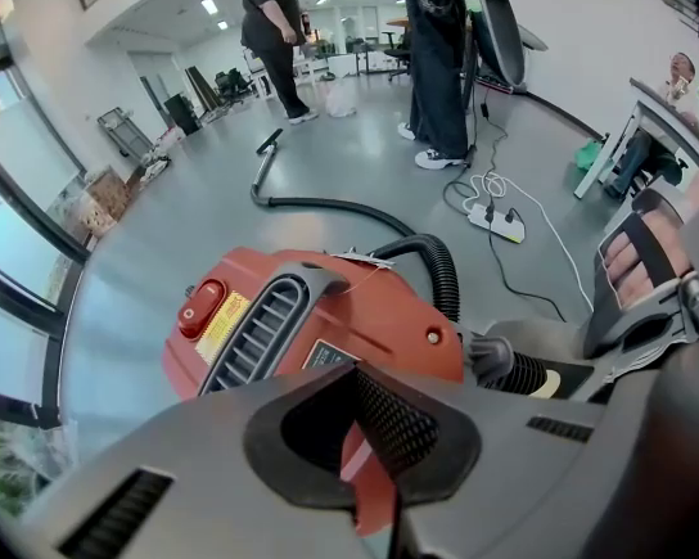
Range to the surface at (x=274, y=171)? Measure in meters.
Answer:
0.987 m
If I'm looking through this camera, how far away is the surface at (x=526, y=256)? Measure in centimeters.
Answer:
56.6 cm
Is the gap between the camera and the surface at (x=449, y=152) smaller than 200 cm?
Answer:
yes
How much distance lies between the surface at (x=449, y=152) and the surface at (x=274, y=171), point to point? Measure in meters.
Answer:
0.948 m
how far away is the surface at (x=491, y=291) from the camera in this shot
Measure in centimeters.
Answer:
54.1 cm
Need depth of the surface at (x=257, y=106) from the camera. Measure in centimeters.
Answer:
203.7 cm
